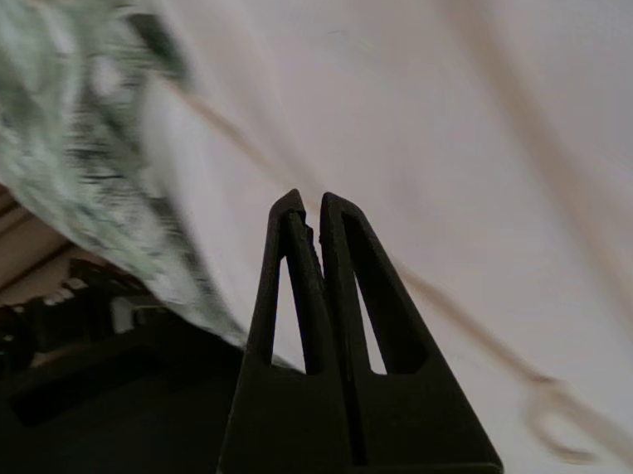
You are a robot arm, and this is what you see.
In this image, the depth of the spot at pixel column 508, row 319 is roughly 170 mm.
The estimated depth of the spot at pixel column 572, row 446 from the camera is 180 mm.
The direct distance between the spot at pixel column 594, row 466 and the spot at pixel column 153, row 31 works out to 222 mm.
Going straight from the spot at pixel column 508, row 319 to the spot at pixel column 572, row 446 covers 50 mm.
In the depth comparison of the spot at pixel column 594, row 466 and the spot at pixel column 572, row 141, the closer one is the spot at pixel column 572, row 141.
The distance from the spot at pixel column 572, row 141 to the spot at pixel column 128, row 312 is 630 mm.
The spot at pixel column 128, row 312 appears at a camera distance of 665 mm.
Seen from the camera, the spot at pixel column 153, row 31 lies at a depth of 207 mm.
